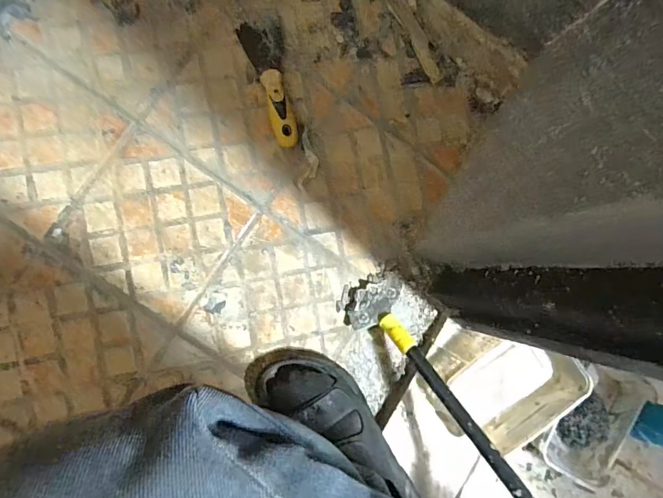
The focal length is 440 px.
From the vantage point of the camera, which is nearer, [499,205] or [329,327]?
[499,205]

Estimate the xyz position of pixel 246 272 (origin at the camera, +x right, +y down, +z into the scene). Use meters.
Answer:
(-0.116, 0.032, 0.599)

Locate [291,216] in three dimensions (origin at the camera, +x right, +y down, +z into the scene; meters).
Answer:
(-0.056, -0.045, 0.613)

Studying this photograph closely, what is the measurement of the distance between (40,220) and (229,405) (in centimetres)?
50.4

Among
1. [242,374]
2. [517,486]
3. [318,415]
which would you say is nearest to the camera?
[517,486]

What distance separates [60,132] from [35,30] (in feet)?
0.451

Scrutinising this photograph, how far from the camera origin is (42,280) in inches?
21.99

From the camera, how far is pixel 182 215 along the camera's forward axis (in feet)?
1.934

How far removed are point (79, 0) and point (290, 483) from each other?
668mm

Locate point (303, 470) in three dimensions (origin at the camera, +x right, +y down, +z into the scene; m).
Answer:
(-0.012, 0.096, 0.190)

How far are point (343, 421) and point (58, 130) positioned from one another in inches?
20.50

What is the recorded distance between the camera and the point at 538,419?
582 millimetres

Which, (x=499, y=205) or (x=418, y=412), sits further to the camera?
(x=418, y=412)

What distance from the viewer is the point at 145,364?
574mm

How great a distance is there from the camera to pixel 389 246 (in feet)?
2.068

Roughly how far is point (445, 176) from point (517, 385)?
1.025 feet

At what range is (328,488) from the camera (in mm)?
193

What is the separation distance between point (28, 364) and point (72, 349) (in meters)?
0.055

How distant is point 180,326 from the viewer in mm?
581

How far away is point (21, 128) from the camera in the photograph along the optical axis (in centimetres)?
55.9

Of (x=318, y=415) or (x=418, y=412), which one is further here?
(x=418, y=412)

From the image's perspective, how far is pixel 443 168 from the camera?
0.649m

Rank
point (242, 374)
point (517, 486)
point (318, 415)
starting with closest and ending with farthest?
1. point (517, 486)
2. point (318, 415)
3. point (242, 374)
